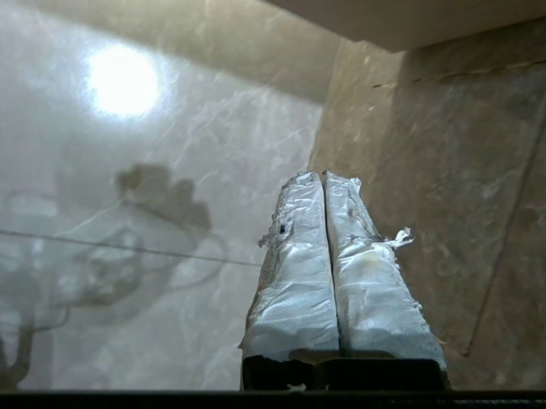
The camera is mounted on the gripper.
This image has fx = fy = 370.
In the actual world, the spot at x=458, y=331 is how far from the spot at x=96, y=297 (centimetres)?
Approx. 53.9 centimetres
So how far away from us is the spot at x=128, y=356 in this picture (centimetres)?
Approx. 65.7 centimetres
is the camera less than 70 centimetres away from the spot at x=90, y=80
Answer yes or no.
Yes
